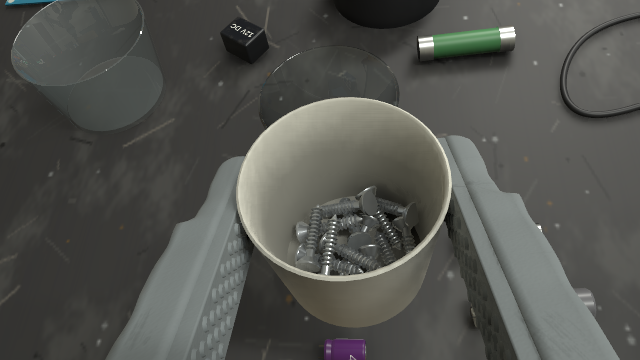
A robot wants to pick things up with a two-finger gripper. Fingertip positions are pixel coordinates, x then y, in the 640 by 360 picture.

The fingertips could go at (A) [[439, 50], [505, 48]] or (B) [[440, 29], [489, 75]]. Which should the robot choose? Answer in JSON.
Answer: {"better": "B", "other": "too_narrow"}

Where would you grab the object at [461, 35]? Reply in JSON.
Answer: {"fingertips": [[460, 30], [468, 71]]}

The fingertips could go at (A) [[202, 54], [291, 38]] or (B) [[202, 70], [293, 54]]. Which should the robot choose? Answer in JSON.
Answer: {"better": "A", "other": "slips"}

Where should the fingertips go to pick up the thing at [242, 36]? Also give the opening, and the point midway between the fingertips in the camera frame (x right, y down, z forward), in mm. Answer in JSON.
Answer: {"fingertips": [[225, 67], [268, 28]], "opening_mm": 40, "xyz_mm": [-46, -83, 353]}

